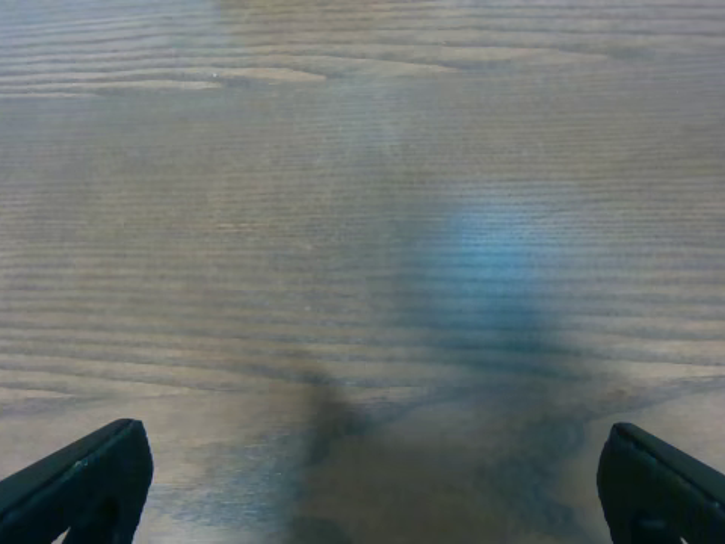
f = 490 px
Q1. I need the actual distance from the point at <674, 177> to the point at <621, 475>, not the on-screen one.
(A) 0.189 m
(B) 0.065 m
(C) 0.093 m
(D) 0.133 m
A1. A

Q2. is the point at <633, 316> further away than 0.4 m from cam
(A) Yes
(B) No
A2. B

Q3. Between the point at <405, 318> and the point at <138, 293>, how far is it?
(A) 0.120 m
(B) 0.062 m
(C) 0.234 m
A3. A

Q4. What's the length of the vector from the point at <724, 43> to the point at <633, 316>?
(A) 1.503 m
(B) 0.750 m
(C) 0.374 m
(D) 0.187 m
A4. D

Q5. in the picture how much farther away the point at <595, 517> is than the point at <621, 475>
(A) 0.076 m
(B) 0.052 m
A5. A

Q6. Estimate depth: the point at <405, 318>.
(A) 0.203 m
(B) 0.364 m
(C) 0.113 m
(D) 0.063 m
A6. A

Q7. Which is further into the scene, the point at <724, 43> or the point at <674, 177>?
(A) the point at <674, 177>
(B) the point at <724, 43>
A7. B

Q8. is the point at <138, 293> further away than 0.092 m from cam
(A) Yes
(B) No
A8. A

